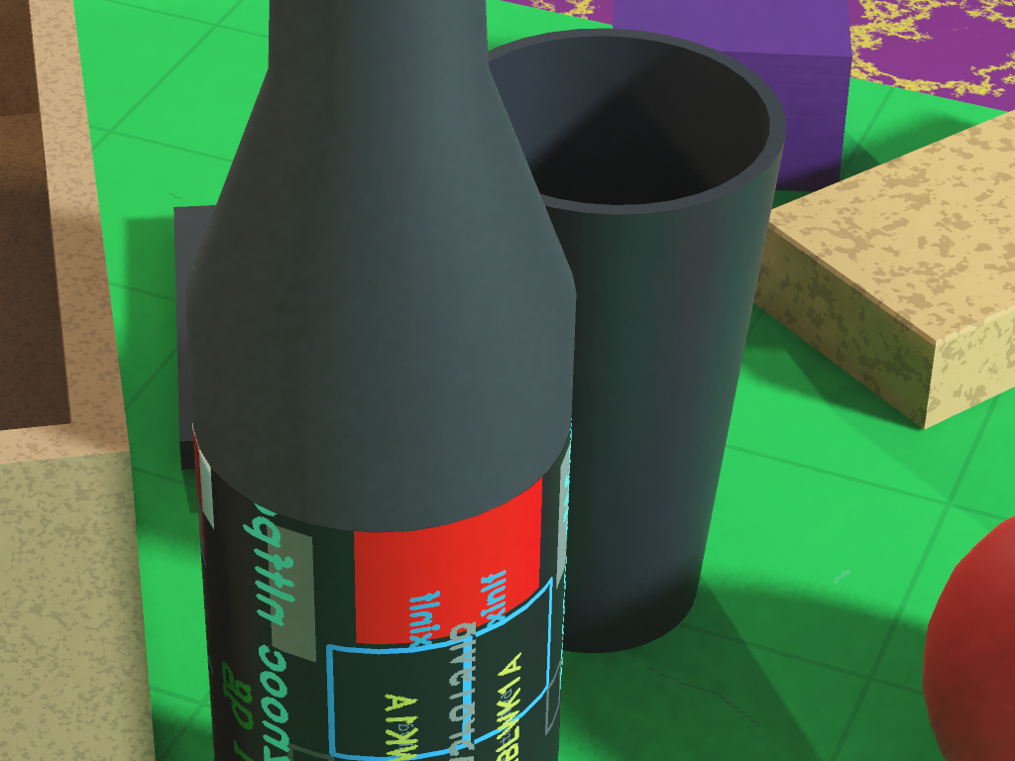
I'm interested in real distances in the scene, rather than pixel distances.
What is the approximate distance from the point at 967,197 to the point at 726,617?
139 mm

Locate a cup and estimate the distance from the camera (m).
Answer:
(645, 296), 0.504 m

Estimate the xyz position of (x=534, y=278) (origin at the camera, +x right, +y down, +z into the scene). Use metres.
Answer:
(0.004, -0.015, 0.413)

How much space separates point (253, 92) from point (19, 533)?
0.323m

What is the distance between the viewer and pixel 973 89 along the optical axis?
212.0 cm

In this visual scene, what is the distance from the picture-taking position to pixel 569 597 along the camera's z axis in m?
0.556

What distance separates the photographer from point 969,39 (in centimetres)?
218.1

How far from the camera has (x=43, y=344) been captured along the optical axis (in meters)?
0.642

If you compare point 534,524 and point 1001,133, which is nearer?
point 534,524

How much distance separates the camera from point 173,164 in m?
0.709

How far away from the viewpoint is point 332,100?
0.391m

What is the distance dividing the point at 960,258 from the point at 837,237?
0.029 m

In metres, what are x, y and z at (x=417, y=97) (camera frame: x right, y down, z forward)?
(-0.013, -0.040, 0.391)

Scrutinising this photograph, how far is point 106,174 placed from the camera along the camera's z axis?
70.5cm

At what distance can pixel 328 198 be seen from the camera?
1.299ft

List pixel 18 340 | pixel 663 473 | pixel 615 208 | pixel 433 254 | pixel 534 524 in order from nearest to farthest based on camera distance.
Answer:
pixel 433 254 → pixel 534 524 → pixel 615 208 → pixel 663 473 → pixel 18 340

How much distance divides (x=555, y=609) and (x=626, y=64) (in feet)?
0.438

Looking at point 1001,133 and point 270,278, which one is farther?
point 1001,133
